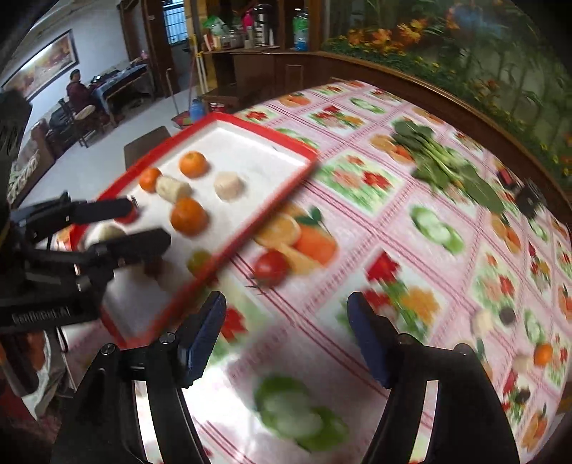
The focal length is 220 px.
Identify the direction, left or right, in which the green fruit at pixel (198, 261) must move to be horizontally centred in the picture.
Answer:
Right
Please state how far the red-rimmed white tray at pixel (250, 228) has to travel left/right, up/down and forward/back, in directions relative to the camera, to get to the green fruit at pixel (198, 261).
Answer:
Left 45 mm, down 29 mm, back 17 mm
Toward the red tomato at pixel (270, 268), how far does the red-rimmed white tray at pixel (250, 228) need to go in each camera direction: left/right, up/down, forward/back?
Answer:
Right 20 mm, down 33 mm, back 26 mm
